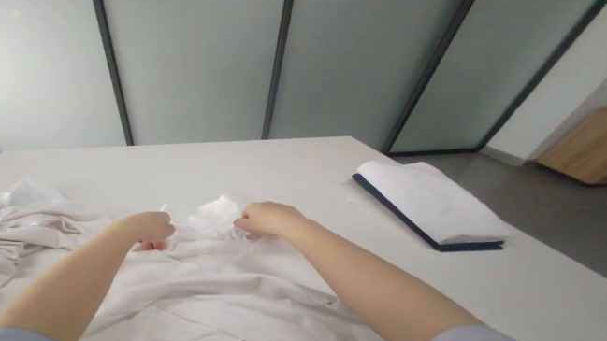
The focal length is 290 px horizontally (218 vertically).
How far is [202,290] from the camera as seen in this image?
0.354 m

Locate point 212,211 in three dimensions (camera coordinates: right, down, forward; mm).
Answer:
(-169, 103, 552)

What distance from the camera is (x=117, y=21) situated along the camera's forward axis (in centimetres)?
154.5

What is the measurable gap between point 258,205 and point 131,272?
0.809 feet

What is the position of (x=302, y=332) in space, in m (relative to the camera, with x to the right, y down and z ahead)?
(0.006, 0.262, 0.343)

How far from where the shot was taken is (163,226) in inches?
15.42

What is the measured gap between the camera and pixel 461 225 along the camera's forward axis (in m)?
0.631

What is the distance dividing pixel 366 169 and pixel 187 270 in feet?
1.797

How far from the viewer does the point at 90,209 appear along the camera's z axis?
495mm

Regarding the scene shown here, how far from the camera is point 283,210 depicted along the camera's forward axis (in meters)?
0.463

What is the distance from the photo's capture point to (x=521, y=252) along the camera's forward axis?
24.78 inches

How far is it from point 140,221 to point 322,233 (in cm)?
24.4

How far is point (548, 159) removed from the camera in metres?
3.391

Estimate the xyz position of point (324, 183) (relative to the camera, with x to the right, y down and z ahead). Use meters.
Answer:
(0.047, 0.043, 0.805)

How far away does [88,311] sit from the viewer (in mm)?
220

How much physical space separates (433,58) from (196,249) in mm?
2415
